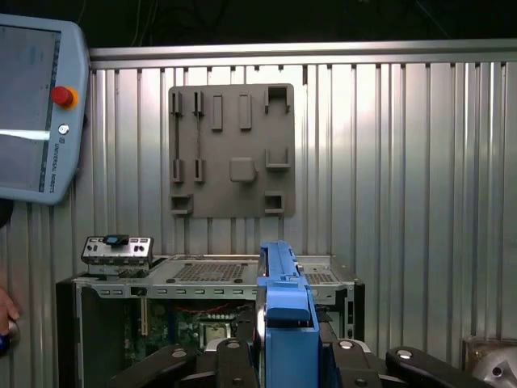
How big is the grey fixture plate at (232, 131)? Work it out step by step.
Physical size ≈ 21.6 cm
Endpoints: (231, 84), (233, 217)
Size in the image = sqrt((233 - 231)^2 + (217 - 84)^2) = 133 px
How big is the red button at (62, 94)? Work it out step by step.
Physical size ≈ 3.0 cm
Endpoints: (62, 86), (62, 107)
Size in the image = 107 - 86 = 21 px
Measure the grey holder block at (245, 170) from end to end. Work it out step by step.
Physical size ≈ 3.1 cm
Endpoints: (229, 170), (255, 170)
Size in the image = 255 - 229 = 26 px
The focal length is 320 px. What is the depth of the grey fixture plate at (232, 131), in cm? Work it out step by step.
Depth = focal length * physical size / size in the image = 320 * 21.6 / 133 = 52.0 cm
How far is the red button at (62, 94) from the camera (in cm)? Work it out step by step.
Depth = focal length * physical size / size in the image = 320 * 3.0 / 21 = 45.7 cm
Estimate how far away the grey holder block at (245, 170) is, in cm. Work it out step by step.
Depth = focal length * physical size / size in the image = 320 * 3.1 / 26 = 38.2 cm
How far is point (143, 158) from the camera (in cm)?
53.9
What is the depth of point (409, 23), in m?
1.313
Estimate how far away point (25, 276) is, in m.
0.552
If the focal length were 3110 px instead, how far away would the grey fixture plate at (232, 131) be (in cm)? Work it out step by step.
Depth = focal length * physical size / size in the image = 3110 * 21.6 / 133 = 505.1 cm
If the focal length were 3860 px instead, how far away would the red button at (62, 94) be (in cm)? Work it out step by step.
Depth = focal length * physical size / size in the image = 3860 * 3.0 / 21 = 551.4 cm
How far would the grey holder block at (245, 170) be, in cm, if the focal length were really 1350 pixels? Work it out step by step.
Depth = focal length * physical size / size in the image = 1350 * 3.1 / 26 = 161.0 cm
